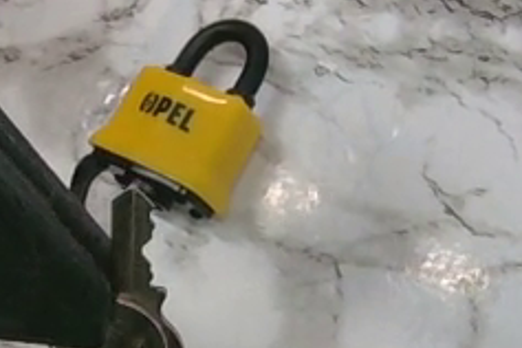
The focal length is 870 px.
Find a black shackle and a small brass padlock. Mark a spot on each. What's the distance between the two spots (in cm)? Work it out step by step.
Black shackle: pixel (234, 31), depth ≈ 28.9 cm
Small brass padlock: pixel (179, 137), depth ≈ 27.2 cm
Offset in the image plane ≈ 4.2 cm
Depth offset = 28.9 - 27.2 = 1.7 cm
Total distance = √(offset in the image plane² + depth offset²) = √(4.2² + 1.7²) = 4.5 cm
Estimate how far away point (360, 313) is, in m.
0.269
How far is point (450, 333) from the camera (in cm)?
25.7
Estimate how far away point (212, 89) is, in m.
0.274
